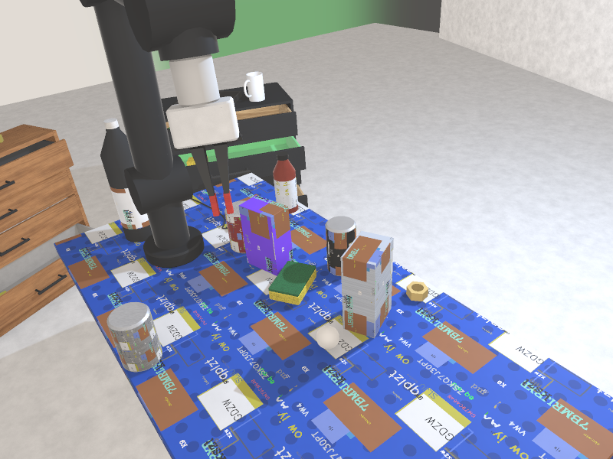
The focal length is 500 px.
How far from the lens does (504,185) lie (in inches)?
106.38

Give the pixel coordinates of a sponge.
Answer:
(293, 282)

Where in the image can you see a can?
(135, 336)

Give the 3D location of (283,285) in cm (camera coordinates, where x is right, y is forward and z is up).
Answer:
(-4.7, 104.5, -11.8)

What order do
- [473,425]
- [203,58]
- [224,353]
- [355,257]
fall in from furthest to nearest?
[224,353] → [355,257] → [473,425] → [203,58]

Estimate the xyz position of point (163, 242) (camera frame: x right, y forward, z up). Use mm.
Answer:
(-336, 1172, -32)

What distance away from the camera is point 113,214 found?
2.710 m

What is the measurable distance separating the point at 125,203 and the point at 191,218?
197 millimetres

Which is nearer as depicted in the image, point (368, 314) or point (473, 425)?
point (473, 425)

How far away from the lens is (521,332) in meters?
1.781

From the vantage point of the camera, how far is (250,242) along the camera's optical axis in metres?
1.125

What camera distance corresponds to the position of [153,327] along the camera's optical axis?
89.7 centimetres

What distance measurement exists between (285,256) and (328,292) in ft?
0.435

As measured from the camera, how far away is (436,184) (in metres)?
2.760

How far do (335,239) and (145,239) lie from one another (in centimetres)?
52.7

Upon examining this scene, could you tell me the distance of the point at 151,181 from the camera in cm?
107.6

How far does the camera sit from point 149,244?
3.953ft

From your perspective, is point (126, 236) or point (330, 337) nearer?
point (330, 337)

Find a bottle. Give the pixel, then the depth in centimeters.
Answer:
(285,182), 130.2 centimeters

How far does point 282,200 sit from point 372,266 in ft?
1.747
